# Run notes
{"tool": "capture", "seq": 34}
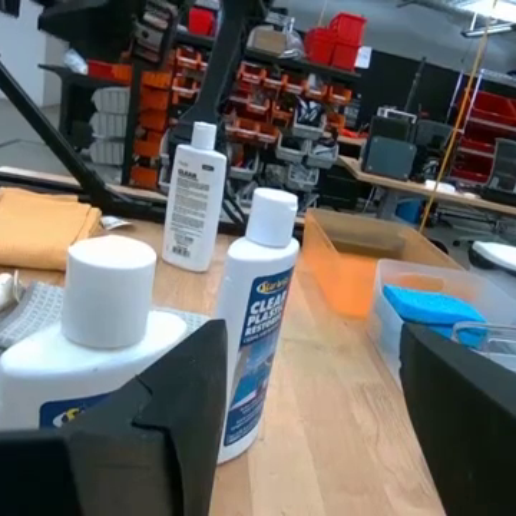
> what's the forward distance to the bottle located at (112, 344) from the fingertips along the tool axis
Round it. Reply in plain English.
The bottle located at (112, 344): 3 cm.
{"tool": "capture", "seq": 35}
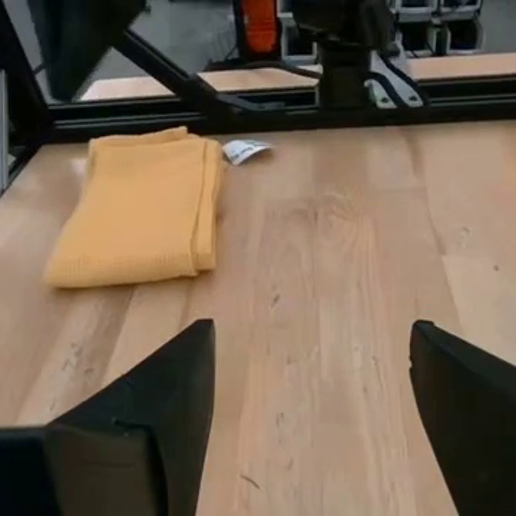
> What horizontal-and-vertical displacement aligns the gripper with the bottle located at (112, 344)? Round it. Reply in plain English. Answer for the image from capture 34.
Move the gripper 6 cm left and 2 cm down.
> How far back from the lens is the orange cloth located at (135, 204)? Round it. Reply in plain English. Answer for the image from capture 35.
About 40 cm from the camera.
